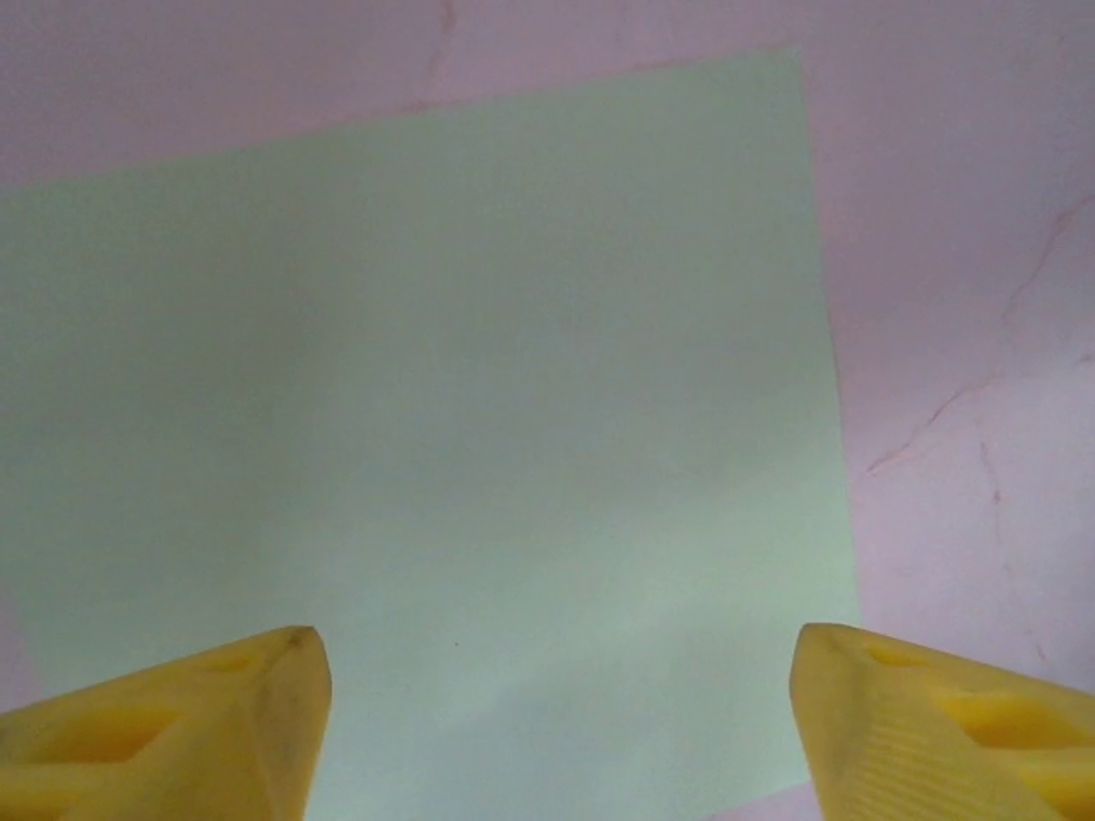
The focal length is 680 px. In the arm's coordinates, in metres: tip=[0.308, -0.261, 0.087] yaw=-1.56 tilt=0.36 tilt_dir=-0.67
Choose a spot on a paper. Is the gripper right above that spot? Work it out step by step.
Paper: pixel (462, 392)
Spot straight below the gripper: (490, 509)
Gap right in the picture ≈ -0.006 m
Gap up in the picture ≈ 0.028 m
Picture right, in the arm's axes = (cos(yaw), sin(yaw)) = (cos(-1.56), sin(-1.56)) = (0.011, -1.000)
Picture up, in the arm's axes = (-sin(yaw), cos(yaw)) = (1.000, 0.011)
Move = gap right * picture right + gap up * picture up = -0.006 * (0.011, -1.000) + 0.028 * (1.000, 0.011) = (0.028, 0.006) m
Target = tip + move = (0.308, -0.261) + (0.028, 0.006) = (0.336, -0.255) m
Length of the move = sqrt(0.028^2 + 0.006^2) = 0.029 m
Lined up (within 0.02 m)? 0.029 >= 0.02, so no
